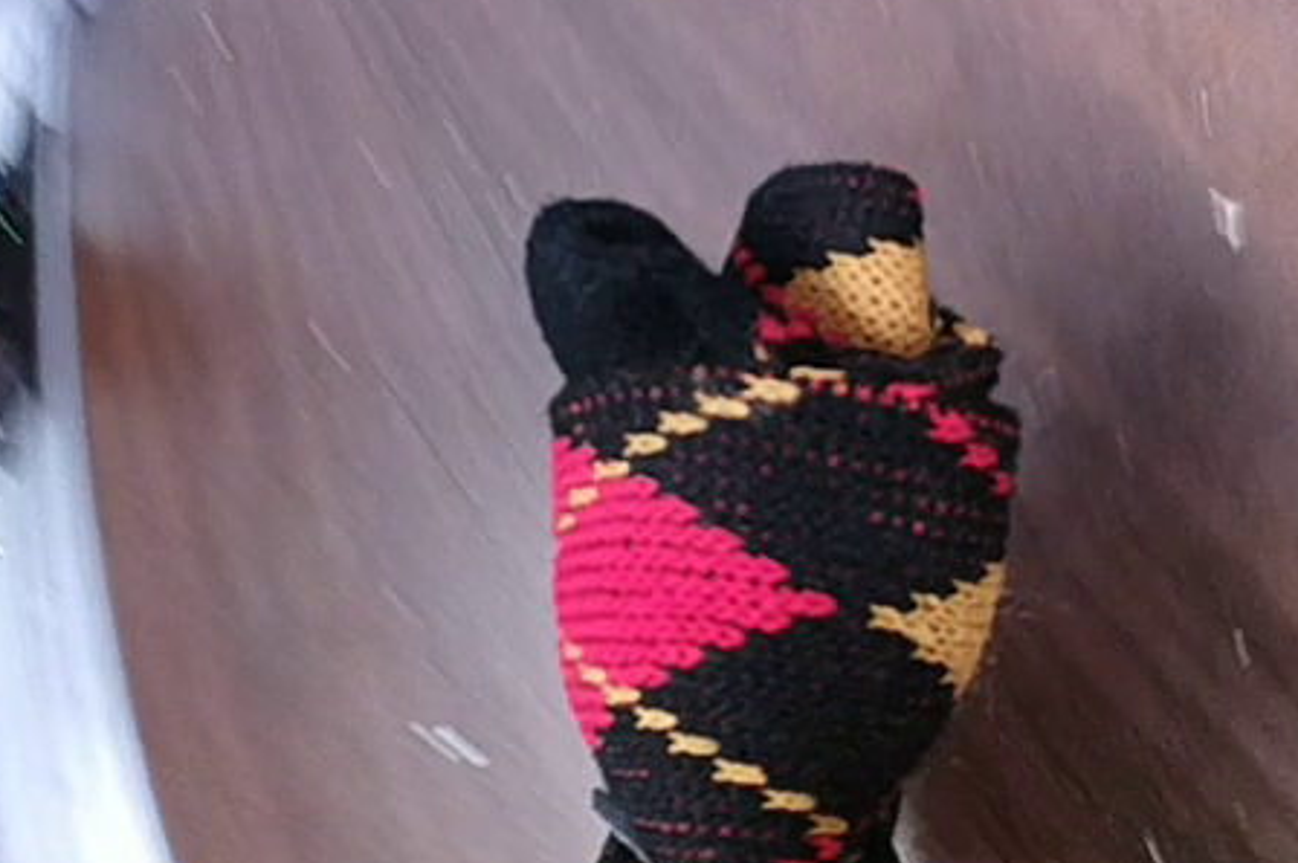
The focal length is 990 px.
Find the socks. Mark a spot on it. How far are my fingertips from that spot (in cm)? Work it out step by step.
Where the fingertips would meet: pixel (751, 823), depth ≈ 9.2 cm
Socks: pixel (766, 537), depth ≈ 7.2 cm
Forward = object depth - fingertip depth = 7.2 - 9.2 = -2.0 cm
Right of the fingertips ≈ 0.1 cm
Down from the fingertips ≈ -3.7 cm
Distance = √(forward² + right² + down²) = √((-2.0)² + 0.1² + (-3.7)²) = 4.2 cm
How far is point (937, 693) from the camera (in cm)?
7.3
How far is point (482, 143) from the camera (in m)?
0.233
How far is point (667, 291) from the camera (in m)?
0.083
